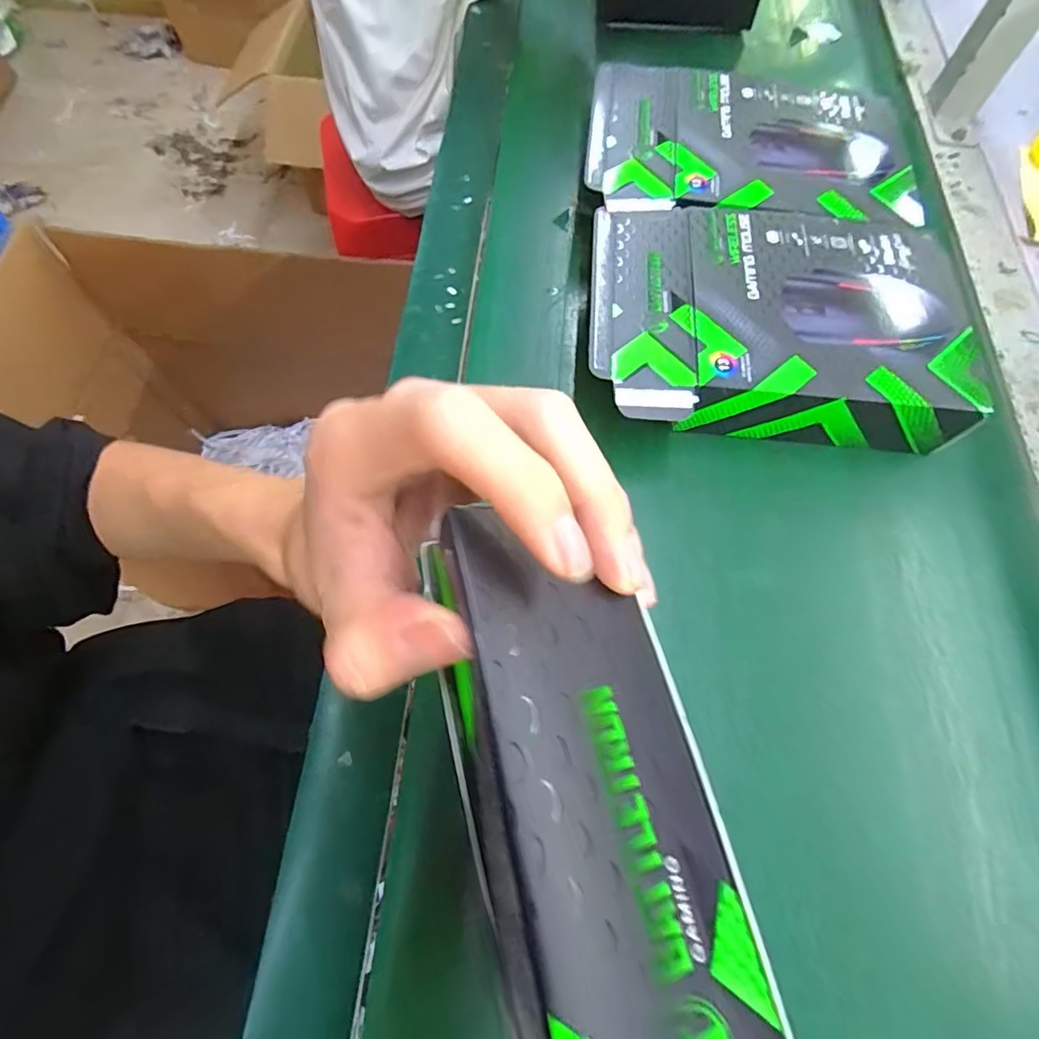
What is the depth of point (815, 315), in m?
0.35
